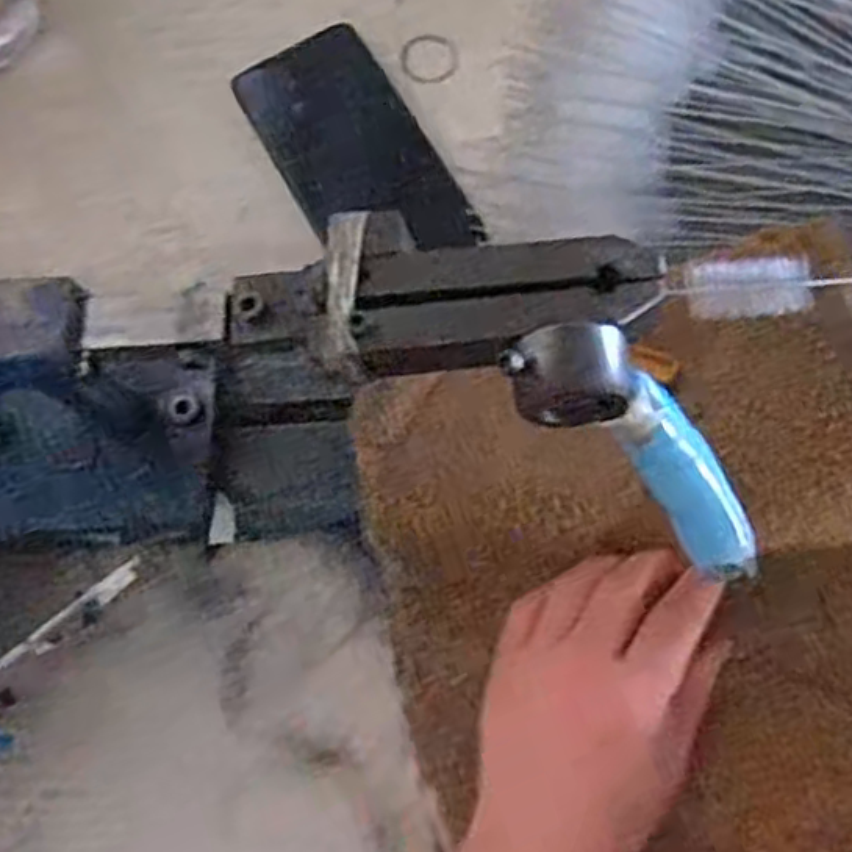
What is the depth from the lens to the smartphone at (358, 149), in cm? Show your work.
Opposite edges: (328, 27), (467, 247)
Actual size parallel to the image plane ≈ 14.1 cm
Size in pixels = √((467 − 328)² + (247 − 27)²) = 260 px
Focal length ≈ 930 px
Distance = focal length × actual size / size in pixels = 930 × 14.1 / 260 = 50.4 cm
